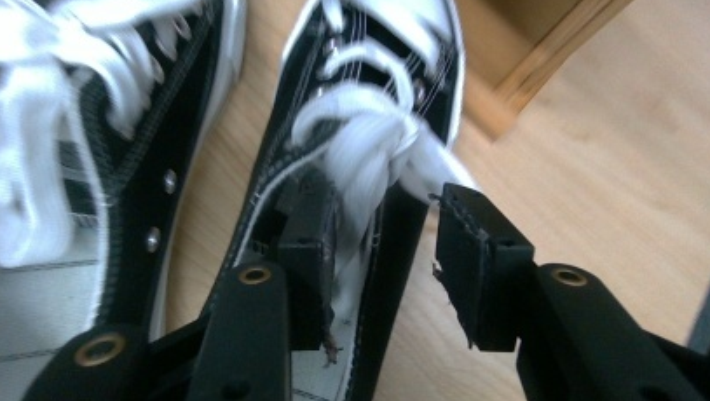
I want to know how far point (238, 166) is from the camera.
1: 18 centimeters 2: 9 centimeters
1
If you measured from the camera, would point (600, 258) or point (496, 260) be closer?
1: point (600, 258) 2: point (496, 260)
2
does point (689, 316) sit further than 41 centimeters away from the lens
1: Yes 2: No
2
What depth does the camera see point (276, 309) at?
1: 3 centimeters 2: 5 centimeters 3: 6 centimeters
3
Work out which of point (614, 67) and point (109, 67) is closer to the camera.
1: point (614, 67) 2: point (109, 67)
2
